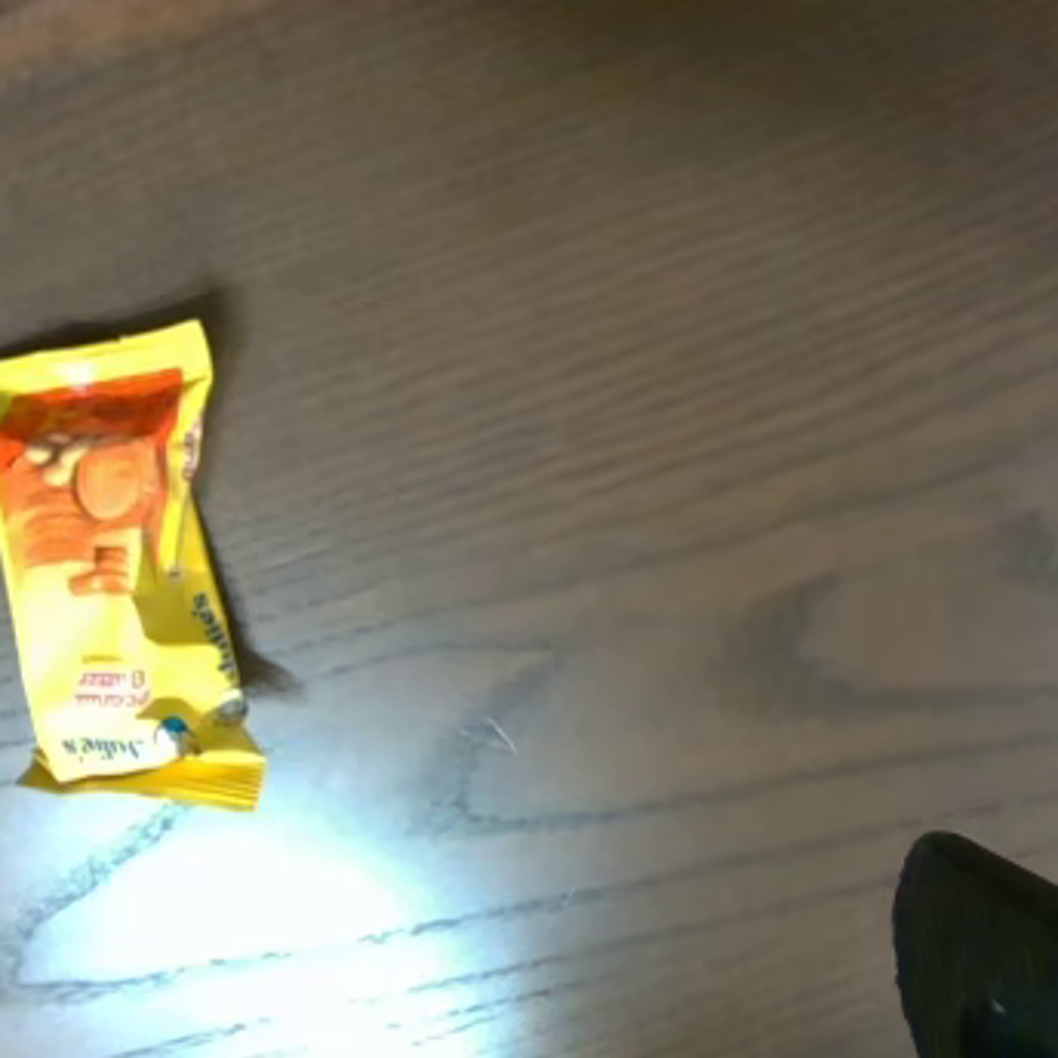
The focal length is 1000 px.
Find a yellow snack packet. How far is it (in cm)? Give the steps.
Position in the image: (81, 413)
Opposite edges: (83, 349), (140, 792)
Size in pixels = √((140 - 83)² + (792 - 349)²) = 447 px
True size ≈ 11.1 cm
Distance = focal length · true size / size in pixels = 1000 · 11.1 / 447 = 24.8 cm
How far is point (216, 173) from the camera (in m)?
0.253
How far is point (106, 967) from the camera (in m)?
0.286
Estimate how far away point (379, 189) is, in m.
0.253
